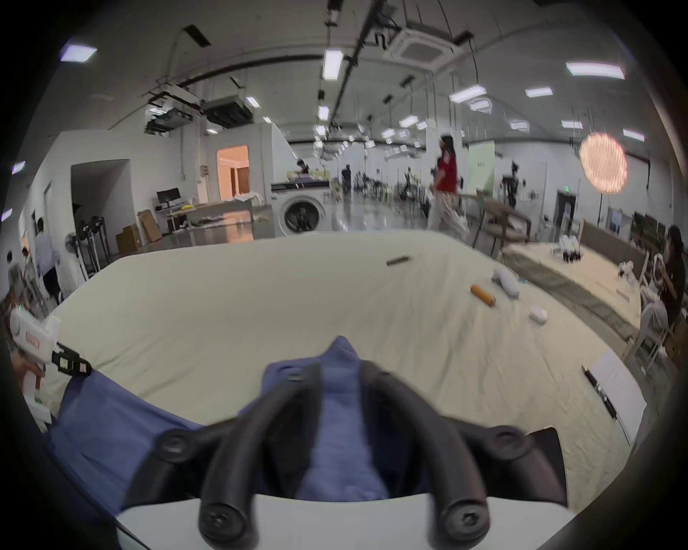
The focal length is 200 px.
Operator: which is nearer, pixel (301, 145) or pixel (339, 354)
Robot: Going with pixel (339, 354).
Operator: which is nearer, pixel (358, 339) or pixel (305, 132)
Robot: Going with pixel (358, 339).
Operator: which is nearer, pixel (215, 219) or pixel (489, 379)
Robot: Going with pixel (489, 379).
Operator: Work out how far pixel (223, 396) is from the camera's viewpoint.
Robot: Close to 21.1 centimetres.
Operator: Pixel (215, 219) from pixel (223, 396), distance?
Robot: Approximately 685.1 centimetres.
